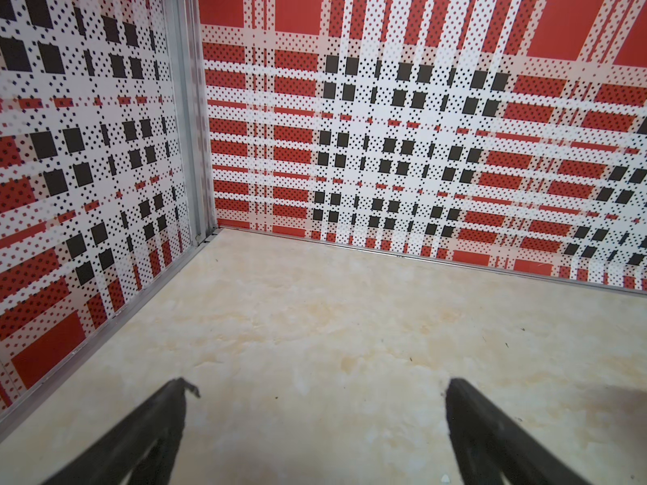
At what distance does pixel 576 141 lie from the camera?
43.3 centimetres

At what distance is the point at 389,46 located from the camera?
1.314ft

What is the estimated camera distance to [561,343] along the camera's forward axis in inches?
13.33

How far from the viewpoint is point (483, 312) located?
1.241ft

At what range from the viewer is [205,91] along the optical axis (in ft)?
1.477

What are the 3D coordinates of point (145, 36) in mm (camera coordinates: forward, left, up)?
(347, 236, 256)

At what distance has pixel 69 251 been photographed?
29.1 cm

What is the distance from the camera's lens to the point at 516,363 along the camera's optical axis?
0.994ft

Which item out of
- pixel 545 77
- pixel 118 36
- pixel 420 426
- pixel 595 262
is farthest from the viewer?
pixel 595 262

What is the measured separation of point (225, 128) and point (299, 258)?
0.832ft

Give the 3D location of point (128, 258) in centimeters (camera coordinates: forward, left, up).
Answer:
(37.1, 27.5, -2.1)

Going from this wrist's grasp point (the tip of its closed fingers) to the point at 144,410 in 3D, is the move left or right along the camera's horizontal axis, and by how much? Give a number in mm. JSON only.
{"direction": "left", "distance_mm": 46}

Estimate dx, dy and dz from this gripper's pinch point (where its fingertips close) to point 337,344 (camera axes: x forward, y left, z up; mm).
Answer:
(206, -20, -55)

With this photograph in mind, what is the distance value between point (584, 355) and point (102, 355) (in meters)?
0.524

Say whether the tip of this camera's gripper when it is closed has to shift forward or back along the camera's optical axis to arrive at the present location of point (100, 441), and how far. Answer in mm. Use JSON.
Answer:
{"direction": "back", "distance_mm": 29}

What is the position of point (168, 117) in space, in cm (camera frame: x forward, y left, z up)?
(41.1, 24.2, 18.3)

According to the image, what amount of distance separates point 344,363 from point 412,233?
31.7 centimetres

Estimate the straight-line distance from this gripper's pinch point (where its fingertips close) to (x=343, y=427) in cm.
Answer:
16.2

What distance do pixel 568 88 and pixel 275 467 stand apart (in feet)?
1.865

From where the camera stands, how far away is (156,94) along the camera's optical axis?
0.379 metres

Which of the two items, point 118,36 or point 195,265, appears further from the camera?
point 195,265

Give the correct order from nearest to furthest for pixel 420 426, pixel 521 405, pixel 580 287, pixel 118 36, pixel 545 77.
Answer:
pixel 420 426
pixel 521 405
pixel 118 36
pixel 545 77
pixel 580 287

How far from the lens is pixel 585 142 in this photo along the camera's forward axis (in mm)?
433

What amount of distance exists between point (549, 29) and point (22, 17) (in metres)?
0.590

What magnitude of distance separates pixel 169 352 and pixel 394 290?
0.968 ft

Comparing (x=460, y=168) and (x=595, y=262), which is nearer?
(x=460, y=168)
